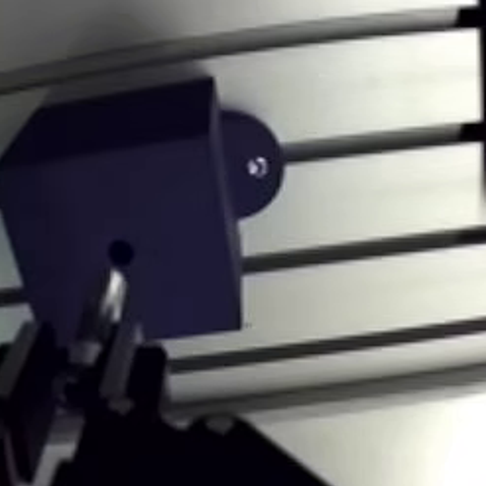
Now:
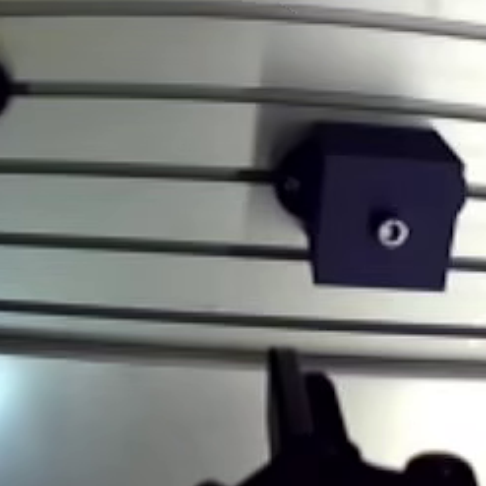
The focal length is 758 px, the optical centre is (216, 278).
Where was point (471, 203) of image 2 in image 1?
[297, 171]
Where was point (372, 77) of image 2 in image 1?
[109, 24]
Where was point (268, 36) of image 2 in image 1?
out of view
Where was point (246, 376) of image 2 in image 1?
[67, 447]
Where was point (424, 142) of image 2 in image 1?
[175, 106]
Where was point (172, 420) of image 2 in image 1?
out of view
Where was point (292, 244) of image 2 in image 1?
hidden
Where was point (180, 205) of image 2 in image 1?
out of view
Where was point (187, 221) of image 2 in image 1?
out of view
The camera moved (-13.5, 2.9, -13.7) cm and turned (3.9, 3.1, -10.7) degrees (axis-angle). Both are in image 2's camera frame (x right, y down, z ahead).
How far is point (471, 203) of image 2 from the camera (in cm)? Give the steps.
Same point in image 1: (297, 171)
Lens distortion: too large to triangulate
Depth by eye: about 45.7 cm
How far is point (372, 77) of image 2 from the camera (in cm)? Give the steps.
Same point in image 1: (109, 24)
Lens distortion: too large to triangulate
Depth by eye: about 42.7 cm
